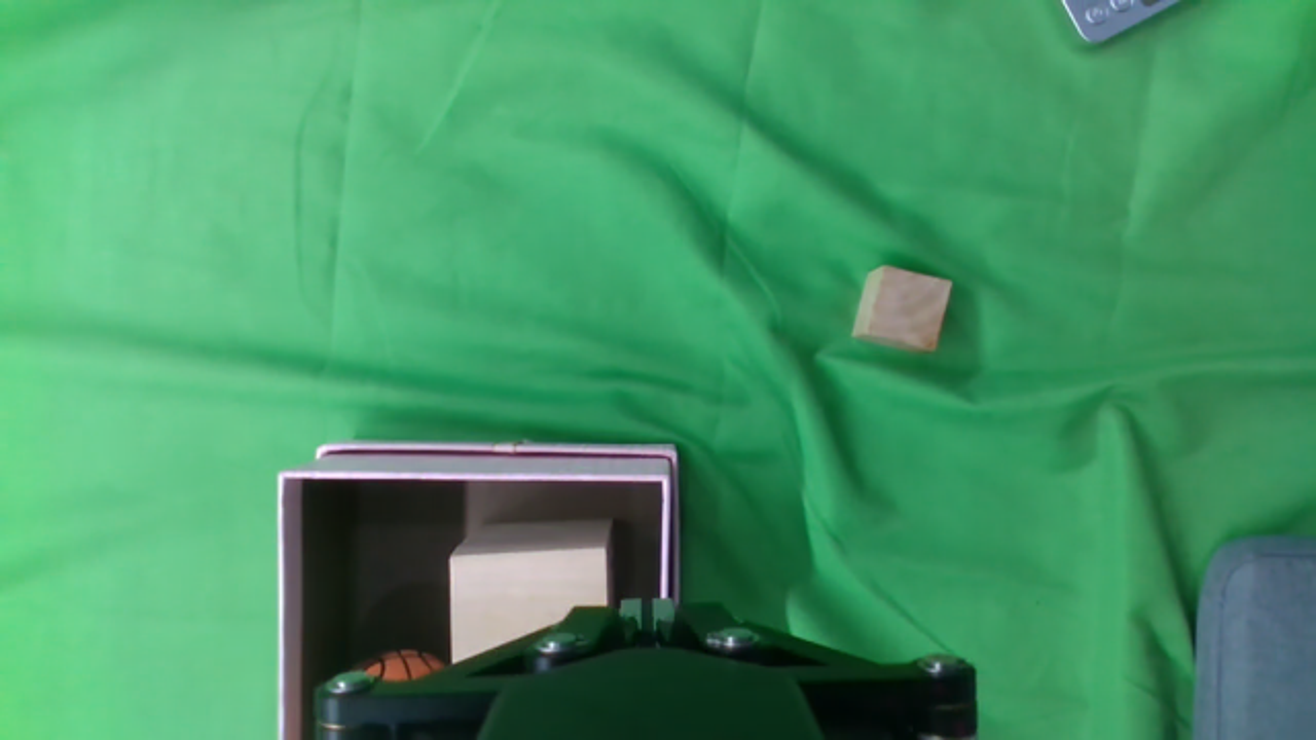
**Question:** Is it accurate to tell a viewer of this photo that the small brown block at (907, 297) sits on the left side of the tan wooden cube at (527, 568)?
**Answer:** no

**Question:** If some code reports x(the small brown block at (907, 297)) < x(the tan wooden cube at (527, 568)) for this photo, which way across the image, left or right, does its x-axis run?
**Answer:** left

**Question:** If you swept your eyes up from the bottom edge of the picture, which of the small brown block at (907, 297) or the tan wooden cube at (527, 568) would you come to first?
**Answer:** the tan wooden cube

